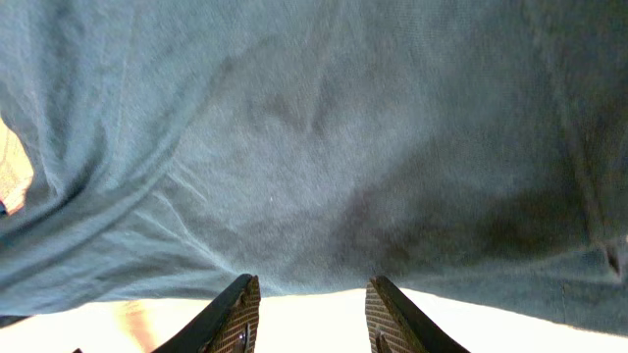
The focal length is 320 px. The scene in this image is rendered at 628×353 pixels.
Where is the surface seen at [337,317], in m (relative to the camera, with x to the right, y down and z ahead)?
(0.017, 0.091, 0.204)

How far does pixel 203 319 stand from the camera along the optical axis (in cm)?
6.5

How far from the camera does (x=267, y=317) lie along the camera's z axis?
25.0cm

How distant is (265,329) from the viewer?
0.854 ft

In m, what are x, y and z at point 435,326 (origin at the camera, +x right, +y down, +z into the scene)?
(0.025, 0.030, 0.063)

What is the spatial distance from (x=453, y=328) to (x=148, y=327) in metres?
0.424

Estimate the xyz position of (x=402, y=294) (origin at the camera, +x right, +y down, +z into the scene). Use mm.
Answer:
(22, 29, 78)

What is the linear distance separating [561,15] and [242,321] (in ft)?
0.394

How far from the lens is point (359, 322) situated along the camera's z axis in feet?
0.637

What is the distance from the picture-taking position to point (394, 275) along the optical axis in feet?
0.469

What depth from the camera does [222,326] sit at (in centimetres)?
6.5

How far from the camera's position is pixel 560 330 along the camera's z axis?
0.425ft

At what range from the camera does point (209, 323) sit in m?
0.063

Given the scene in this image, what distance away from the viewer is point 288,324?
0.778 feet
